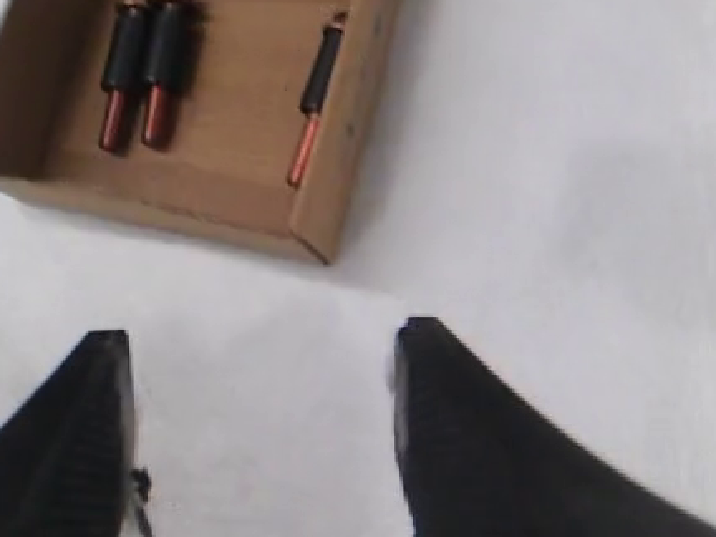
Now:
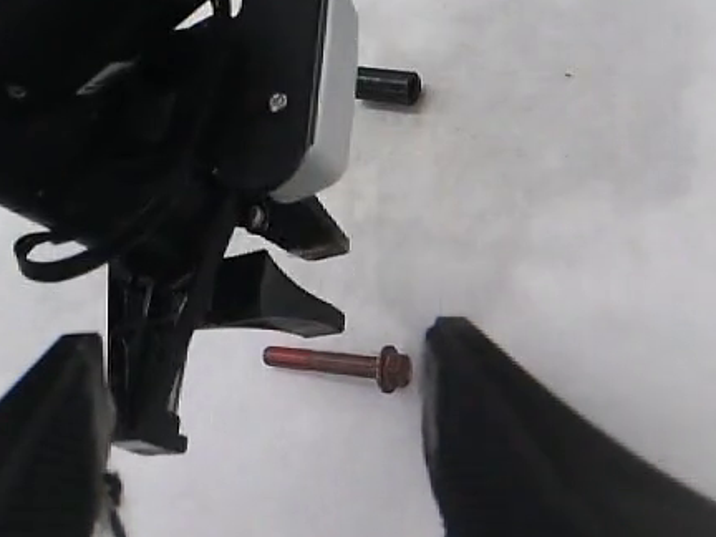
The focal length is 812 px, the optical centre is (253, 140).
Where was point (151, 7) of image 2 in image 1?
out of view
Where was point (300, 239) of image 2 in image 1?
out of view
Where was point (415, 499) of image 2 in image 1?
out of view
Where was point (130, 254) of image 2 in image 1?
out of view
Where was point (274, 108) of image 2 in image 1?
out of view
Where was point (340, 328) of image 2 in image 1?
out of view
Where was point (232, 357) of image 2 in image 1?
out of view
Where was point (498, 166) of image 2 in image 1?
out of view
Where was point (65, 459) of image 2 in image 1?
on the gripper
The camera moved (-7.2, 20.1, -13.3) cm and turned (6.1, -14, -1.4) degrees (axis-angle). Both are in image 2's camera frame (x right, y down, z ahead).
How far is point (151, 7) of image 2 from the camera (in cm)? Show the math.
Same point in image 1: out of view, so can't triangulate
Depth by eye: about 19.7 cm
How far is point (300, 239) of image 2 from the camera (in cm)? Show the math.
Same point in image 1: out of view, so can't triangulate
Depth by eye: about 33.5 cm
